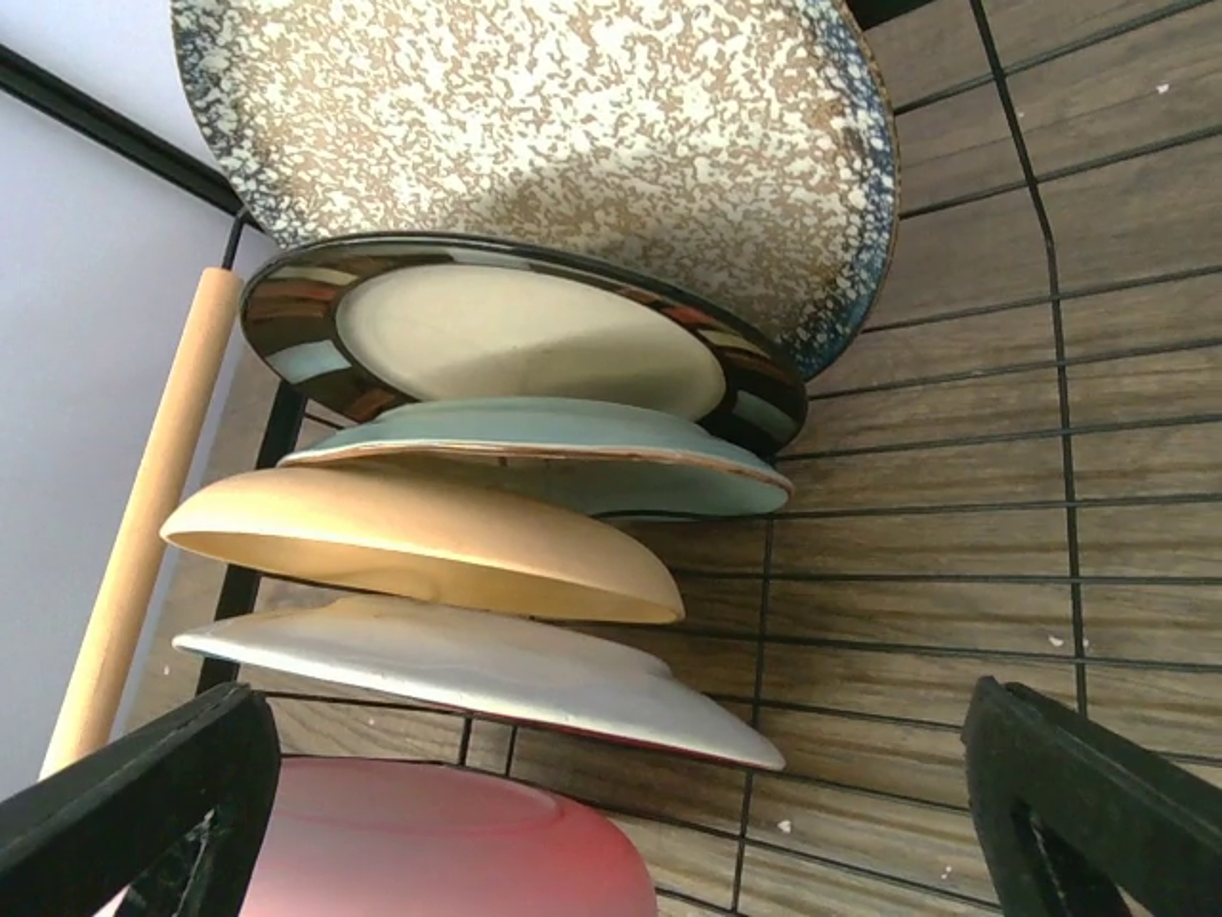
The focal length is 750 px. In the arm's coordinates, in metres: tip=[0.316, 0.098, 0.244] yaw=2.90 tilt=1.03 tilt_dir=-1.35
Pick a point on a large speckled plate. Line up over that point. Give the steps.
Large speckled plate: pixel (697, 144)
Where the gripper would land: (1002, 778)
Offset right in the image ≈ -0.025 m
Offset up in the image ≈ 0.189 m
Image right, in the arm's axes = (cos(yaw), sin(yaw)) = (cos(2.90), sin(2.90)) = (-0.971, 0.239)
Image up, in the arm's axes = (-sin(yaw), cos(yaw)) = (-0.239, -0.971)
Move = offset right · image right + offset up · image up = -0.025 · (-0.971, 0.239) + 0.189 · (-0.239, -0.971) = (-0.021, -0.189) m
Target = tip + move = (0.316, 0.098) + (-0.021, -0.189) = (0.295, -0.091) m
Distance to move = √((-0.021)² + (-0.189)²) = 0.190 m
Lined up to begin with (within 0.02 m)? 0.190 ≥ 0.02, so no
